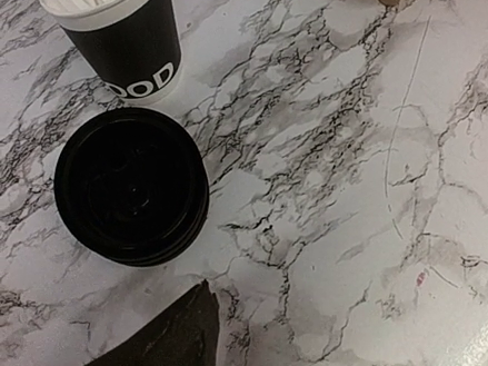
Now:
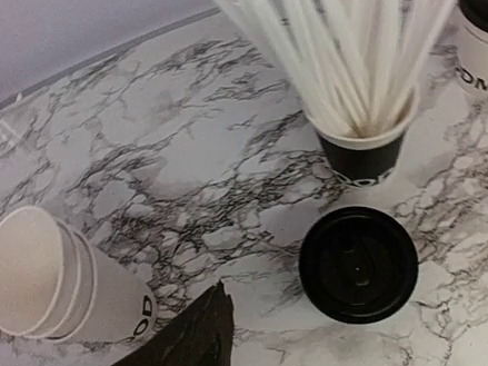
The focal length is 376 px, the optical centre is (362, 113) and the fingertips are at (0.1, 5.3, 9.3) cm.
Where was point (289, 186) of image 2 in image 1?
[71, 120]
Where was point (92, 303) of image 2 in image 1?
out of view
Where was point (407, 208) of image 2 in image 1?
[200, 113]
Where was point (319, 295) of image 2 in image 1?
[92, 235]
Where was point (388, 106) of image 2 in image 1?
out of view
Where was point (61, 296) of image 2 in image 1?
out of view
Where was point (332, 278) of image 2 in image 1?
[107, 210]
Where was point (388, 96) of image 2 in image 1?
out of view
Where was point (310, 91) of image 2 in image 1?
out of view
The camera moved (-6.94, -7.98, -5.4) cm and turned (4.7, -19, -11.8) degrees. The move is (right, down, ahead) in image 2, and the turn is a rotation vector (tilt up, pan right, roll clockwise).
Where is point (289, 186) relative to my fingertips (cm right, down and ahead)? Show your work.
Same point in image 1: (71, 120)
Lens distortion: too large to triangulate
Depth ≈ 35.1 cm
Right of the camera ≈ -7.0 cm
Down from the camera ≈ 7.0 cm
From the fingertips = (right, down, depth) - fingertips = (-7.0, 7.0, 35.1) - (0.1, 5.3, 9.3) = (-7.1, 1.7, 25.8) cm
Would the fingertips close on that exact spot? no
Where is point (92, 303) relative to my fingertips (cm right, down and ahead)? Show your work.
Same point in image 1: out of view, so can't triangulate
Depth ≈ 18.5 cm
Right of the camera ≈ -18.2 cm
Down from the camera ≈ 12.8 cm
From the fingertips = (right, down, depth) - fingertips = (-18.2, 12.8, 18.5) - (0.1, 5.3, 9.3) = (-18.3, 7.5, 9.2) cm
Would the fingertips close on that exact spot? no
